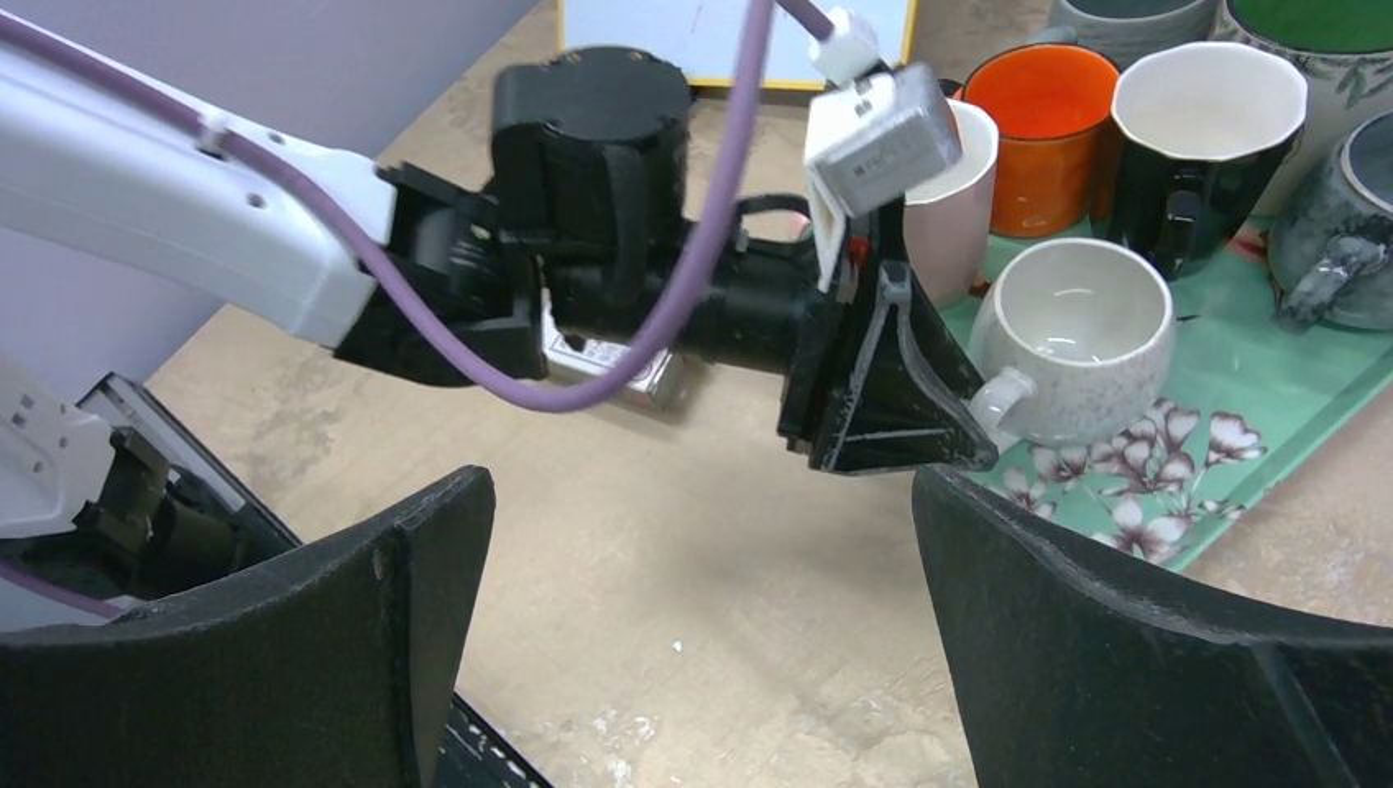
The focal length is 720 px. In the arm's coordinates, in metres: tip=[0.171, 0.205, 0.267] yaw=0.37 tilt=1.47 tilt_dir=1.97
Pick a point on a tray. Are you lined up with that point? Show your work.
Tray: pixel (1153, 491)
Spot straight below the gripper: (845, 702)
Gap right in the image ≈ 0.171 m
Gap up in the image ≈ 0.092 m
Image right, in the arm's axes = (cos(yaw), sin(yaw)) = (cos(0.37), sin(0.37)) = (0.932, 0.362)
Image up, in the arm's axes = (-sin(yaw), cos(yaw)) = (-0.362, 0.932)
Move = gap right * image right + gap up * image up = 0.171 * (0.932, 0.362) + 0.092 * (-0.362, 0.932) = (0.126, 0.148) m
New position = tip + move = (0.171, 0.205) + (0.126, 0.148) = (0.297, 0.353) m
Length of the move = sqrt(0.126^2 + 0.148^2) = 0.194 m
Lined up (within 0.02 m)? 0.194 >= 0.02, so no
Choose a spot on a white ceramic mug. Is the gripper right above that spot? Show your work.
White ceramic mug: pixel (950, 201)
Spot straight below the gripper: (845, 702)
Gap right in the image ≈ 0.089 m
Gap up in the image ≈ 0.214 m
Image right, in the arm's axes = (cos(yaw), sin(yaw)) = (cos(0.37), sin(0.37)) = (0.932, 0.362)
Image up, in the arm's axes = (-sin(yaw), cos(yaw)) = (-0.362, 0.932)
Move = gap right * image right + gap up * image up = 0.089 * (0.932, 0.362) + 0.214 * (-0.362, 0.932) = (0.005, 0.232) m
New position = tip + move = (0.171, 0.205) + (0.005, 0.232) = (0.176, 0.437) m
Length of the move = sqrt(0.005^2 + 0.232^2) = 0.232 m
Lined up (within 0.02 m)? 0.232 >= 0.02, so no
